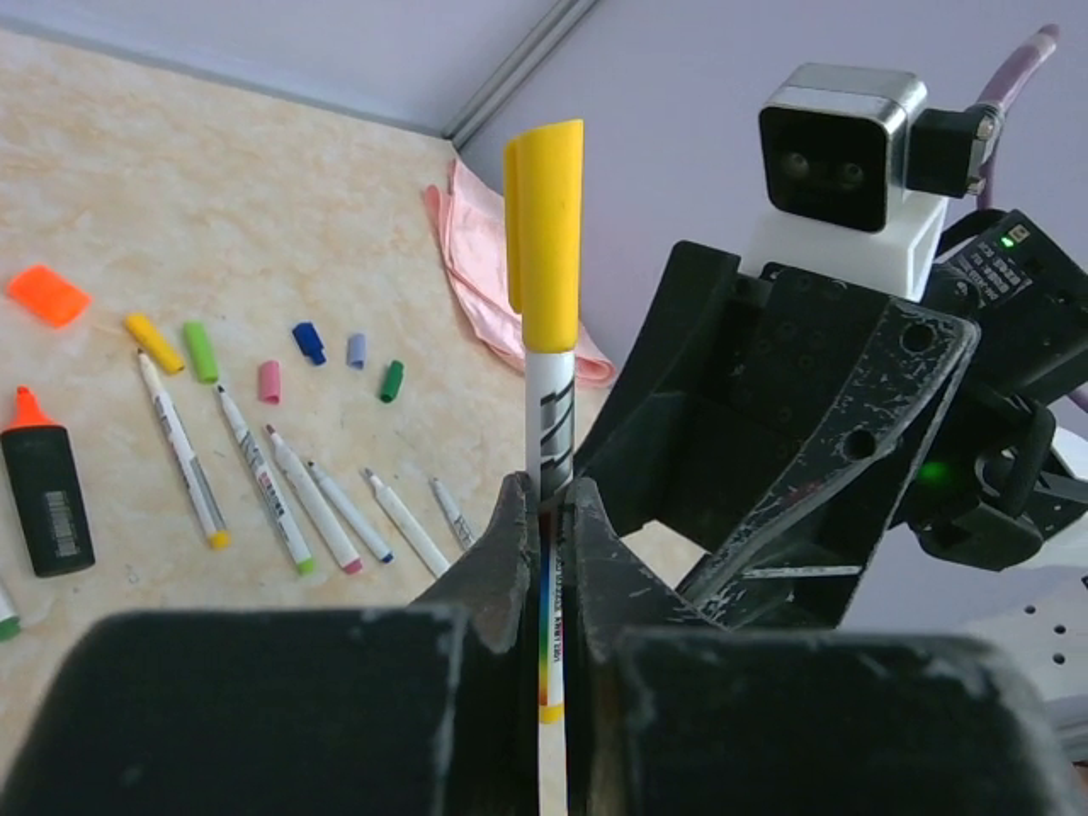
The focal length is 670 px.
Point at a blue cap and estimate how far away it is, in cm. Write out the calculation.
Location: (311, 347)
Edges: (299, 323), (320, 364)
Span in the image = √((320 − 299)² + (364 − 323)²) = 46 px
Actual span ≈ 3.5 cm
Depth = focal length × actual span / span in the image = 670 × 3.5 / 46 = 51.0 cm
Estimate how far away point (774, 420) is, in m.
0.213
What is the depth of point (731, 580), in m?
0.166
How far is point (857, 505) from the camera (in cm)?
19.2
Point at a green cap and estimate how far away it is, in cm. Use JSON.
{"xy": [198, 340], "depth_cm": 42.6}
